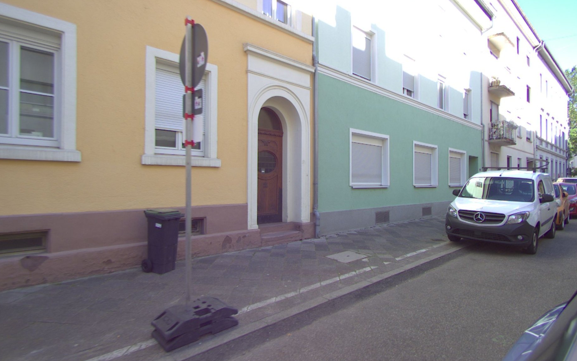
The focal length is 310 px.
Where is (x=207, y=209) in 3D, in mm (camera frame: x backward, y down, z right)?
(-5859, 524, -1534)

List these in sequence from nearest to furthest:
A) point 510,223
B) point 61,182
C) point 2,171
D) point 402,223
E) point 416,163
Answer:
1. point 2,171
2. point 61,182
3. point 510,223
4. point 402,223
5. point 416,163

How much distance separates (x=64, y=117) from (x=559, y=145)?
43.2m

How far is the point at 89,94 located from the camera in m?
4.64

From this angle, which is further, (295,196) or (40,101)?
(295,196)

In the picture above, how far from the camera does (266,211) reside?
24.8ft

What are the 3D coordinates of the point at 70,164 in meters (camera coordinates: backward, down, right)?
(-4.48, -0.22, -3.17)

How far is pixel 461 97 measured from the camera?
14.9 m

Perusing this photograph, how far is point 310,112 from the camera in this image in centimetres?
786

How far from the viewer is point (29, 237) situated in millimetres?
4212

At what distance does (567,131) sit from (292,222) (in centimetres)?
4543

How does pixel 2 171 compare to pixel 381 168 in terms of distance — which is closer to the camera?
pixel 2 171

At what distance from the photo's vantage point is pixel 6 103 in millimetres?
4317

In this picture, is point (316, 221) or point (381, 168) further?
point (381, 168)

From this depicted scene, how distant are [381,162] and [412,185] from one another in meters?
1.97

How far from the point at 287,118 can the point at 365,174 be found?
3.38 metres

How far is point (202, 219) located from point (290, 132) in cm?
318

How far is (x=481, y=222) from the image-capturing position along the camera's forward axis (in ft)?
22.3

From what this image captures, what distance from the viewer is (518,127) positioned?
2202cm

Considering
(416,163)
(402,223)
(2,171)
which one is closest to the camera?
(2,171)

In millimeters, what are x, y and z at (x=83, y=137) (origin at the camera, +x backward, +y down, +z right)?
(-4599, -612, -3053)

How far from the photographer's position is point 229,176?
627cm

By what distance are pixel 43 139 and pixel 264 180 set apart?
432 centimetres
